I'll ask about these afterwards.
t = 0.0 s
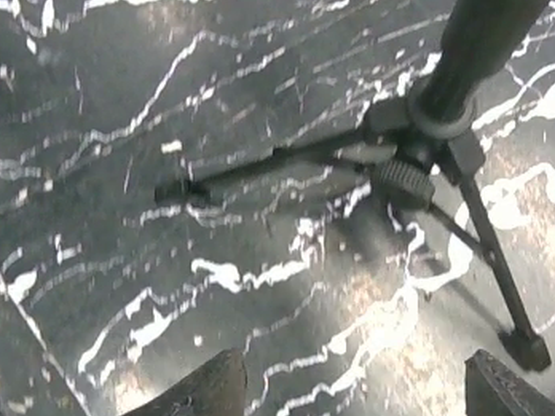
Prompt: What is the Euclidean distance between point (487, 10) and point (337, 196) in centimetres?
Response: The vector from point (487, 10) to point (337, 196) has a length of 14.7 cm.

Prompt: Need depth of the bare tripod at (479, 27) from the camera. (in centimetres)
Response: From the viewpoint of this photo, the bare tripod at (479, 27) is 15.2 cm away.

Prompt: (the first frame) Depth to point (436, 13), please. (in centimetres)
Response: Point (436, 13) has a depth from the camera of 30.7 cm.

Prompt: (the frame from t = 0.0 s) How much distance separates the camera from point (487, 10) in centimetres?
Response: In camera coordinates, point (487, 10) has a depth of 14.5 cm.

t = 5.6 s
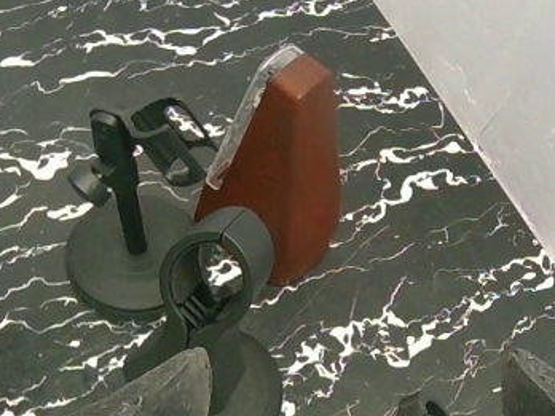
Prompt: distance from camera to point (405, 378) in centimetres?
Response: The depth of point (405, 378) is 52.6 cm.

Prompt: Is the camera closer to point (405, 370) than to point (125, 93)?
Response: yes

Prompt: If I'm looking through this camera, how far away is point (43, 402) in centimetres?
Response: The depth of point (43, 402) is 48.5 cm.

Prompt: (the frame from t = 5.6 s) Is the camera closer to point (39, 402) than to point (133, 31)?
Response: yes

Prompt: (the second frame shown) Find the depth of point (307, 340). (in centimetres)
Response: Point (307, 340) lies at roughly 53.6 cm from the camera.

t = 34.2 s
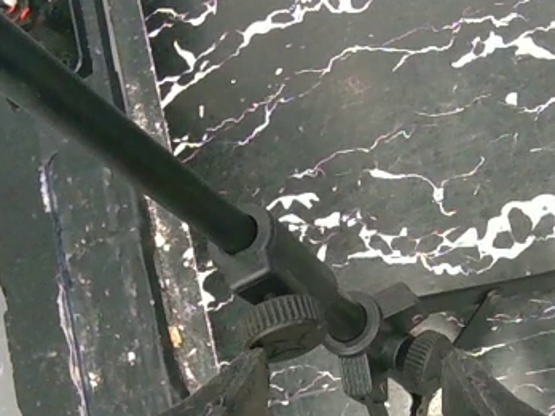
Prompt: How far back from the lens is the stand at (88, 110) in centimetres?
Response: The picture puts the stand at (88, 110) at a depth of 12.5 cm.

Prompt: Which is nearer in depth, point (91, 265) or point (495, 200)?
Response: Between point (91, 265) and point (495, 200), the one that comes first in depth is point (495, 200).

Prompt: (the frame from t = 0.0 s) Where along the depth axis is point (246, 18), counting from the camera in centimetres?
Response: From where the picture was taken, point (246, 18) is about 30.7 cm away.

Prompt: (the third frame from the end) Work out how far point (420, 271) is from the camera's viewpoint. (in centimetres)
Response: The distance between the lens and point (420, 271) is 27.5 cm.

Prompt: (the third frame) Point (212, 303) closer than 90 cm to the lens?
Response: yes

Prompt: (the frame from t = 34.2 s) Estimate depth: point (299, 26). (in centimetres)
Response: The z-distance from the camera to point (299, 26) is 36.8 cm.

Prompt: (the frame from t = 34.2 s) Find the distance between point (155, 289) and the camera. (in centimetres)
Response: The z-distance from the camera to point (155, 289) is 39.4 cm.

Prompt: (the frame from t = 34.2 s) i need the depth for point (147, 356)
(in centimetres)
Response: From where the picture was taken, point (147, 356) is about 38.4 cm away.

